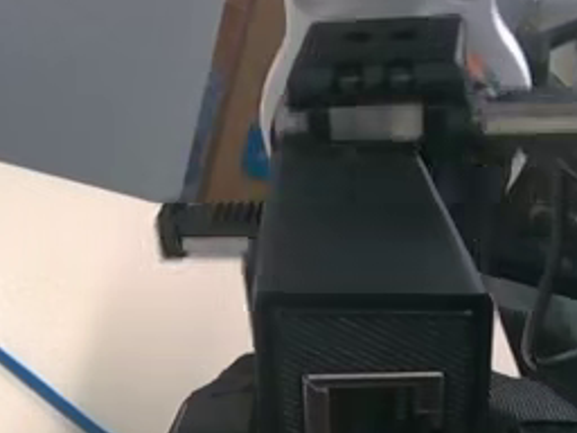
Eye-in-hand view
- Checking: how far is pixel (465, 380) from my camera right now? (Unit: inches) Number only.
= 3.1
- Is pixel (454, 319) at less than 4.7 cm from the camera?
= No.
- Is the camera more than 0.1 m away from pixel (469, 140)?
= Yes.
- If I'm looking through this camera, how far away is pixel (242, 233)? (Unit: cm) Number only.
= 18.5
